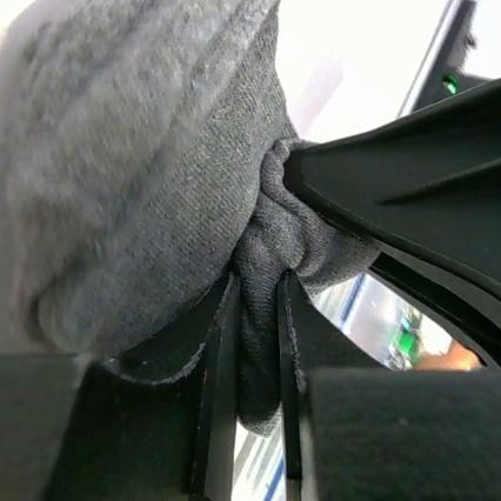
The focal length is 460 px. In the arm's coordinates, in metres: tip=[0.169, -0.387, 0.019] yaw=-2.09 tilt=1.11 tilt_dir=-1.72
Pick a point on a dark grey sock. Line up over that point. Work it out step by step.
Dark grey sock: pixel (142, 148)
Spot straight below the gripper: (232, 266)
Gap right in the picture ≈ -0.033 m
Gap up in the picture ≈ 0.054 m
Picture right, in the arm's axes = (cos(yaw), sin(yaw)) = (cos(-2.09), sin(-2.09)) = (-0.496, -0.868)
Picture up, in the arm's axes = (-sin(yaw), cos(yaw)) = (0.868, -0.496)
Move = gap right × picture right + gap up × picture up = -0.033 × (-0.496, -0.868) + 0.054 × (0.868, -0.496) = (0.063, 0.002) m
Target = tip + move = (0.169, -0.387) + (0.063, 0.002) = (0.232, -0.385) m
Length of the move = √(0.063² + 0.002²) = 0.063 m
Lined up before the move (within 0.02 m)? 0.063 ≥ 0.02, so no
